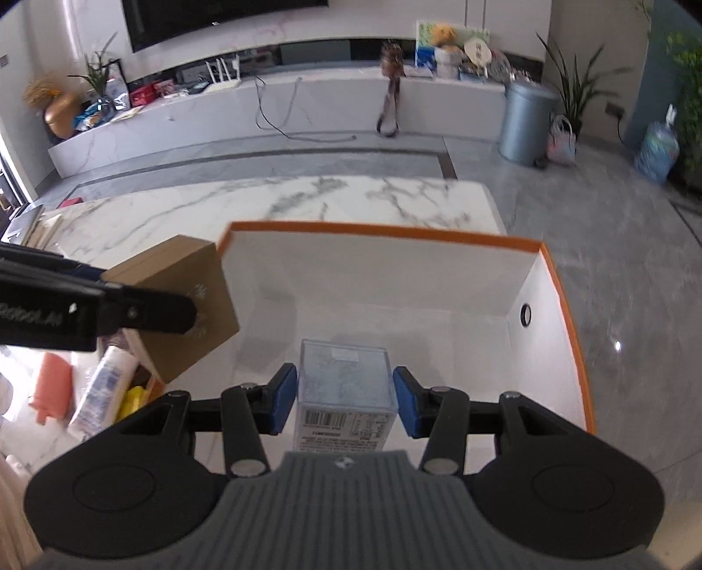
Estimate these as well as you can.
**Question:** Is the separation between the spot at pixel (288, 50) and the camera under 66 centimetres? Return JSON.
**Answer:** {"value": false}

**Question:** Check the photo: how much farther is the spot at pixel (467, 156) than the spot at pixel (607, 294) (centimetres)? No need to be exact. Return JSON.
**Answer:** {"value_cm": 54}

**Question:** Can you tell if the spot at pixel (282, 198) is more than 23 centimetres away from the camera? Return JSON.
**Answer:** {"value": true}

